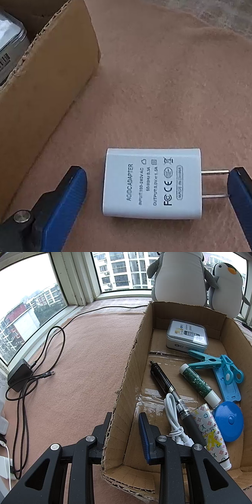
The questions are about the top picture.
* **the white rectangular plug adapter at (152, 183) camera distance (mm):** 108
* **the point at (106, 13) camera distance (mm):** 188
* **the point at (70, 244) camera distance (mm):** 122
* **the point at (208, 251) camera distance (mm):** 111
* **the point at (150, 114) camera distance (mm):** 145
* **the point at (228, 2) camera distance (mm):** 180
